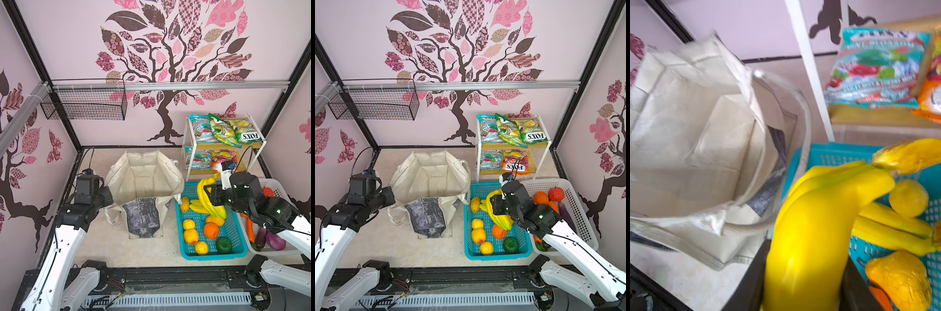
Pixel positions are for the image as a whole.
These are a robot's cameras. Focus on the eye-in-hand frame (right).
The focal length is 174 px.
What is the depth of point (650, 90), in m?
0.30
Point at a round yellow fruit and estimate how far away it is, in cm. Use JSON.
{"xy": [909, 197], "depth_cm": 27.1}
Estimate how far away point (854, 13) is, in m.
0.50
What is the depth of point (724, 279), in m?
0.38
